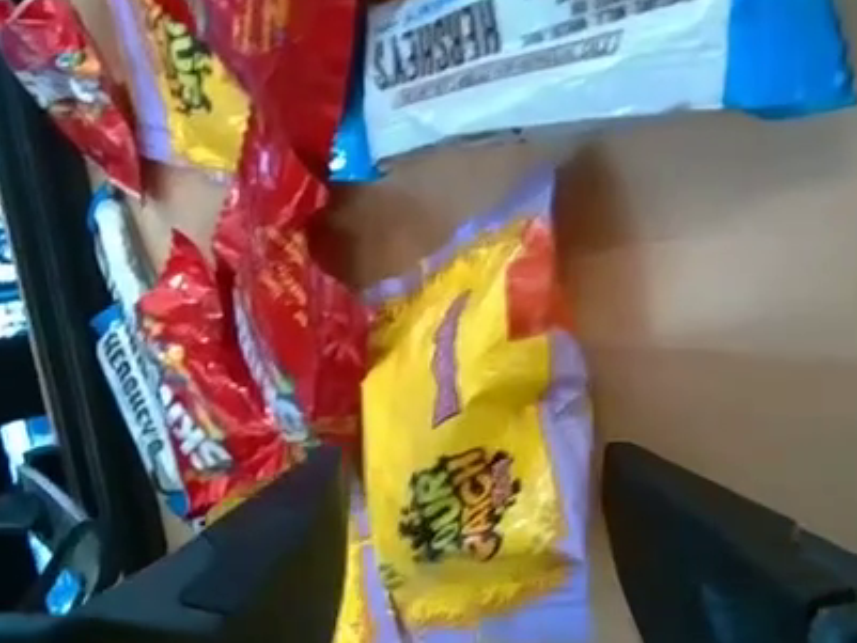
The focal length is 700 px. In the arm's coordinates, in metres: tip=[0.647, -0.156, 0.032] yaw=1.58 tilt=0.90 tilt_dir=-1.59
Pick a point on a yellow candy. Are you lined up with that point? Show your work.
Yellow candy: pixel (462, 471)
Spot straight below the gripper: (512, 462)
Gap right in the picture ≈ -0.008 m
Gap up in the picture ≈ -0.003 m
Picture right, in the arm's axes = (cos(yaw), sin(yaw)) = (cos(1.58), sin(1.58)) = (-0.009, 1.000)
Picture up, in the arm's axes = (-sin(yaw), cos(yaw)) = (-1.000, -0.009)
Move = gap right × picture right + gap up × picture up = -0.008 × (-0.009, 1.000) + (-0.003) × (-1.000, -0.009) = (0.003, -0.008) m
New position = tip + move = (0.647, -0.156) + (0.003, -0.008) = (0.650, -0.164) m
Distance to move = √(0.003² + (-0.008)²) = 0.009 m
Lined up (within 0.02 m)? 0.009 < 0.02, so yes
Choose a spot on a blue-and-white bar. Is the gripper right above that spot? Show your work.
Blue-and-white bar: pixel (584, 45)
Spot straight below the gripper: (512, 462)
Gap right in the picture ≈ 0.000 m
Gap up in the picture ≈ 0.063 m
Picture right, in the arm's axes = (cos(yaw), sin(yaw)) = (cos(1.58), sin(1.58)) = (-0.009, 1.000)
Picture up, in the arm's axes = (-sin(yaw), cos(yaw)) = (-1.000, -0.009)
Move = gap right × picture right + gap up × picture up = 0.000 × (-0.009, 1.000) + 0.063 × (-1.000, -0.009) = (-0.063, -0.001) m
New position = tip + move = (0.647, -0.156) + (-0.063, -0.001) = (0.584, -0.157) m
Distance to move = √((-0.063)² + (-0.001)²) = 0.063 m
Lined up (within 0.02 m)? 0.063 ≥ 0.02, so no
